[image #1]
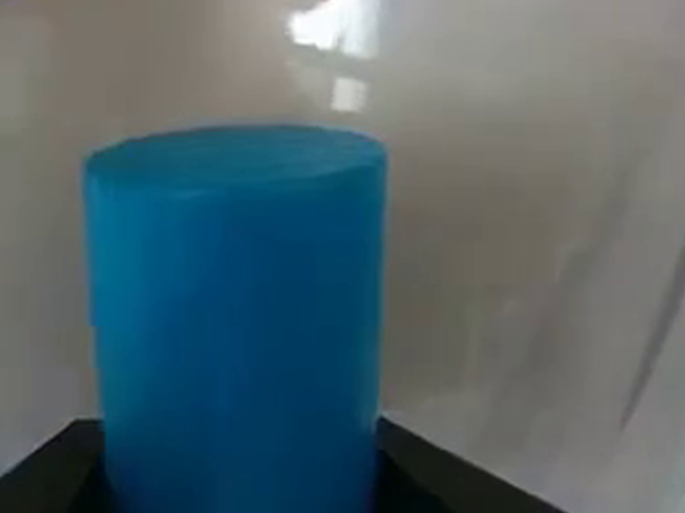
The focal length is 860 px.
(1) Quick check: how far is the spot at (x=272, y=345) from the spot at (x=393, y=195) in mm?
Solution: 26 mm
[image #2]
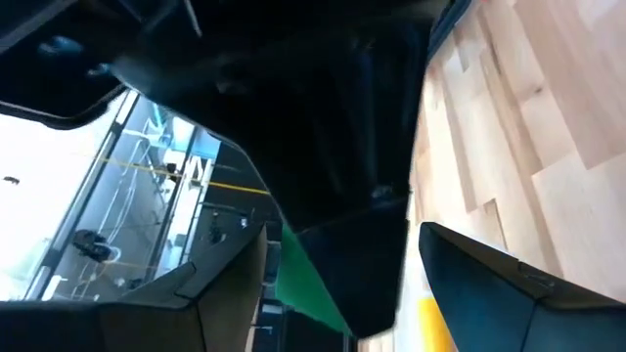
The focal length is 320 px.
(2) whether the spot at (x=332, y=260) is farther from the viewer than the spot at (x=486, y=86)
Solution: No
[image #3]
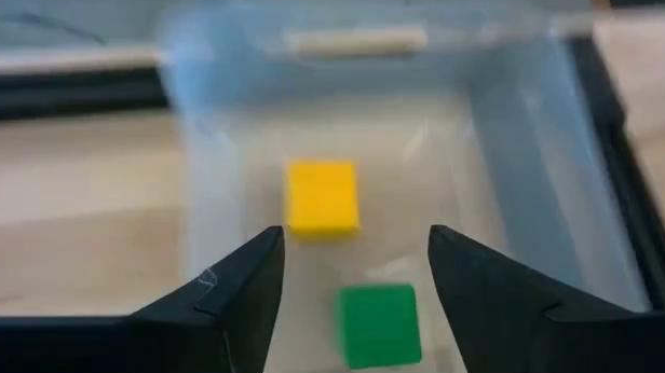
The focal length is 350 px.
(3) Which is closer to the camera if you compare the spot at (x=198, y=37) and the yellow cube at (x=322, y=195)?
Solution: The yellow cube at (x=322, y=195)
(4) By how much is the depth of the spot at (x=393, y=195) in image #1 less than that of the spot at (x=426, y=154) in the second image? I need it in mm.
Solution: 359 mm
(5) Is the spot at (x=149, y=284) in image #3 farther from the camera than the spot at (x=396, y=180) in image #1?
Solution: Yes
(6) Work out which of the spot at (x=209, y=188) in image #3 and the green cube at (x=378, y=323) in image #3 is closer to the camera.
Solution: The green cube at (x=378, y=323) in image #3
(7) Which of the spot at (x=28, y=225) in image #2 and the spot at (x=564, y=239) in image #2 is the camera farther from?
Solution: The spot at (x=28, y=225) in image #2
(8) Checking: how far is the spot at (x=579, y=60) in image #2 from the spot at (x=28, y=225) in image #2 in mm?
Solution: 3658 mm
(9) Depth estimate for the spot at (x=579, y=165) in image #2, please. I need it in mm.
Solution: 234 mm
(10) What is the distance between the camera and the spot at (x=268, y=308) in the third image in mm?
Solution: 84 mm
